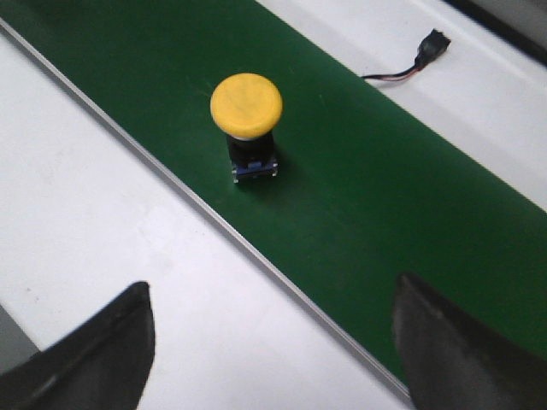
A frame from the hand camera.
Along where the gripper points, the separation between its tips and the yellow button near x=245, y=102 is 0.12 m.
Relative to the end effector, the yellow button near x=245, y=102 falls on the left.
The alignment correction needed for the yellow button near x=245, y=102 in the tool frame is 0.02 m to the left and 0.04 m up.
